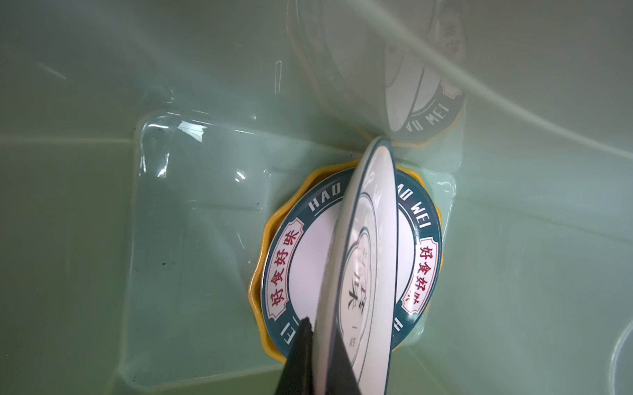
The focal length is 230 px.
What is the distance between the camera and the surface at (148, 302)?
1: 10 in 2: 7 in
2: 7 in
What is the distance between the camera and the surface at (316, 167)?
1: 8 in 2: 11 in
1: 8 in
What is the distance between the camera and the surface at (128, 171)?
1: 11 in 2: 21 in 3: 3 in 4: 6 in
4: 6 in
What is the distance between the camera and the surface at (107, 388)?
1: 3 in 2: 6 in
2: 6 in
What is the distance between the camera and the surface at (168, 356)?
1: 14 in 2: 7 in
2: 7 in
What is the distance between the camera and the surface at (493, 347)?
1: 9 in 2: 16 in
1: 9 in
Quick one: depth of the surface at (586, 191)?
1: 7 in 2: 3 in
1: 7 in
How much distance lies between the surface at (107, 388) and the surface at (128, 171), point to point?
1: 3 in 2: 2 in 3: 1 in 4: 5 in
4: 5 in
